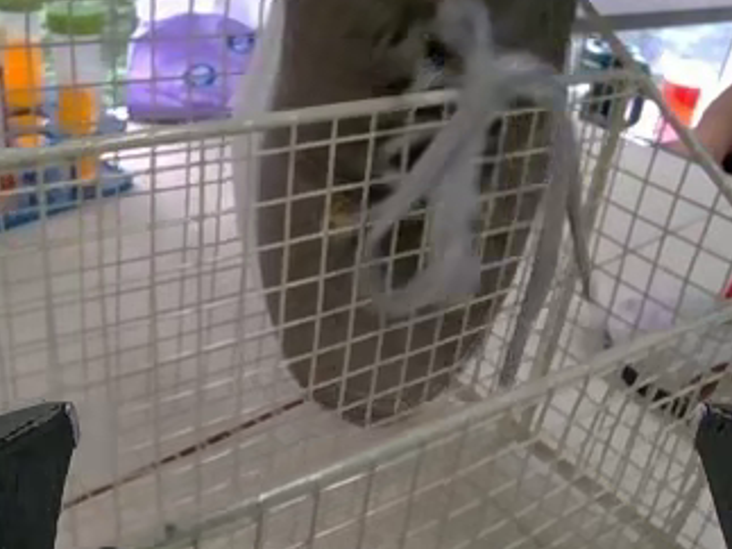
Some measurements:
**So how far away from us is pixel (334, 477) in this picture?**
about 18.9 centimeters

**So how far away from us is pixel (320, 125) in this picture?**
about 25.0 centimeters

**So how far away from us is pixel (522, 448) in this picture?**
about 37.5 centimeters

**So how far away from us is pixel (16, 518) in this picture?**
about 7.8 centimeters

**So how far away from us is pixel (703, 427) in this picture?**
about 10.3 centimeters

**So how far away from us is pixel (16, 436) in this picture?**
about 8.0 centimeters

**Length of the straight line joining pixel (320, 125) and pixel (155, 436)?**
about 16.5 centimeters

